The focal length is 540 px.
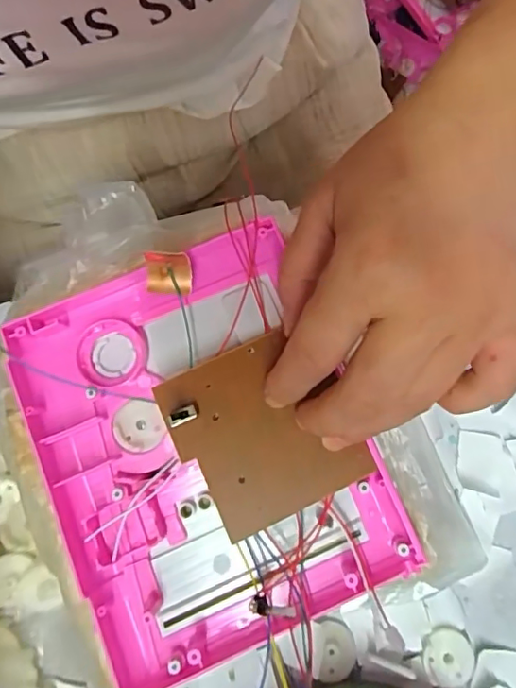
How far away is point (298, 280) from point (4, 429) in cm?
14.5

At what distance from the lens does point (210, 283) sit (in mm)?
246

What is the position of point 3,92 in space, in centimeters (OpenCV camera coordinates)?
(-11.0, -11.0, 22.7)

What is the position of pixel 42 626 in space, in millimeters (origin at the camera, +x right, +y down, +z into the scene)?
(-101, 131, 276)

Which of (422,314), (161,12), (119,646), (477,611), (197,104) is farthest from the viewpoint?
(197,104)

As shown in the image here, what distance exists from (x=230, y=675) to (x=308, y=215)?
0.209 m

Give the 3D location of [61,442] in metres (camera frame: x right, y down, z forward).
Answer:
(-0.086, 0.042, 0.248)

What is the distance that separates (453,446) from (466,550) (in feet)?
0.163

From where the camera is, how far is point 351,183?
0.626 feet

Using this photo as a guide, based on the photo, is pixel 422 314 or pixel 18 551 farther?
pixel 18 551

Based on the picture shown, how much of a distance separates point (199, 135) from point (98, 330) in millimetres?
157

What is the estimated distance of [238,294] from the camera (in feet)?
0.844

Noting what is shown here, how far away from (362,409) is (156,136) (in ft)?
0.765

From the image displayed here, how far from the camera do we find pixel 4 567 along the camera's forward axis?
26.7 centimetres

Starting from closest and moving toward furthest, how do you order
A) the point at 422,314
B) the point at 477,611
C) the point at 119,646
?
the point at 422,314 → the point at 119,646 → the point at 477,611

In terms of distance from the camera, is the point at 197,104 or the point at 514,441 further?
the point at 197,104

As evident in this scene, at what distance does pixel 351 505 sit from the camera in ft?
0.800

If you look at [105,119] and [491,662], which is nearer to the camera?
[491,662]

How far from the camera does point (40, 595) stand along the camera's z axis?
26.4cm

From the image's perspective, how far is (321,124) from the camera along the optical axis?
1.218 feet

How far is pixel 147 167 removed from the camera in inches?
13.68

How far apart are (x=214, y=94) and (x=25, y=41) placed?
132 millimetres

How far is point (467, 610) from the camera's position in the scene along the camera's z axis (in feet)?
0.857
